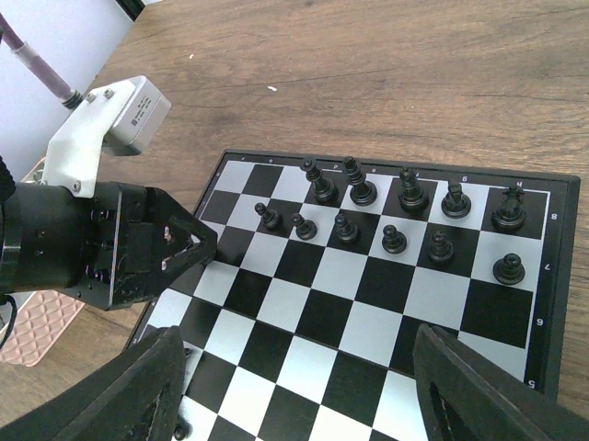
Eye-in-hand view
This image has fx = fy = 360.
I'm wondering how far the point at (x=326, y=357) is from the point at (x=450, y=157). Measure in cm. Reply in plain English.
My estimate is 17 cm.
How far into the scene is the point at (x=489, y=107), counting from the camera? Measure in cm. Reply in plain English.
Around 28 cm.
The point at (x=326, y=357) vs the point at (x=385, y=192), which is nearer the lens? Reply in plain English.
The point at (x=326, y=357) is nearer.
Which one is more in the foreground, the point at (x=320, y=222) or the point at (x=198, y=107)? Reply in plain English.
Looks like the point at (x=320, y=222).
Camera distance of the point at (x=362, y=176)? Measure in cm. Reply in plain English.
24 cm or so.
